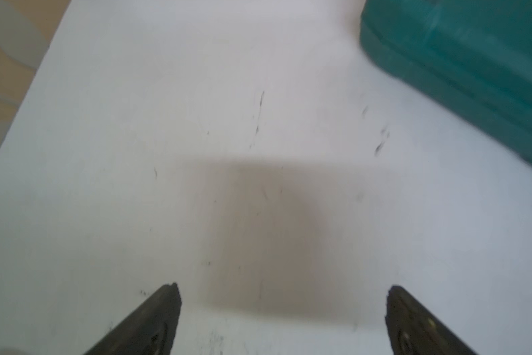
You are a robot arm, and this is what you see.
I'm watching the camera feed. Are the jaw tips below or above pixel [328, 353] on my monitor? above
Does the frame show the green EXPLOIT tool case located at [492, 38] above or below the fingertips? above
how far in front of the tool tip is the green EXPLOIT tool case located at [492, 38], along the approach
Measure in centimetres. 7.1 cm
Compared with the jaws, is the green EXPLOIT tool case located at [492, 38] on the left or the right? right
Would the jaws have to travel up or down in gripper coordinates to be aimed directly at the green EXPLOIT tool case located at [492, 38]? up
